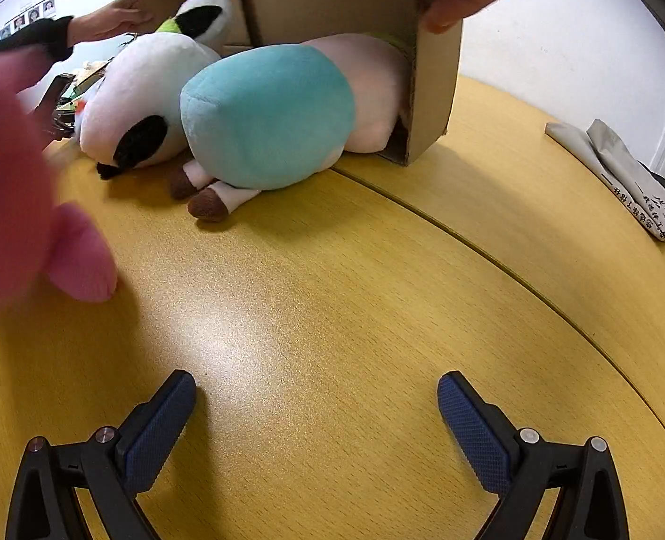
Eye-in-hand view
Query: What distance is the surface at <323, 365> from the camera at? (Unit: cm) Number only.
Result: 11.6
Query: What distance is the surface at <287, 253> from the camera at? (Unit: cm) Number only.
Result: 15.6
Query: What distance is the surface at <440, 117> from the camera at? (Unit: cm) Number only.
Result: 21.5
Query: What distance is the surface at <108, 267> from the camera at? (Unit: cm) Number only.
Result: 12.3
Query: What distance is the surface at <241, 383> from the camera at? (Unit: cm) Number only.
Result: 10.9
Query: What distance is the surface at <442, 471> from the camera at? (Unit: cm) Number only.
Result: 8.7
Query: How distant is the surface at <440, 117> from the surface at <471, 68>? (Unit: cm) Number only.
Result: 71.6
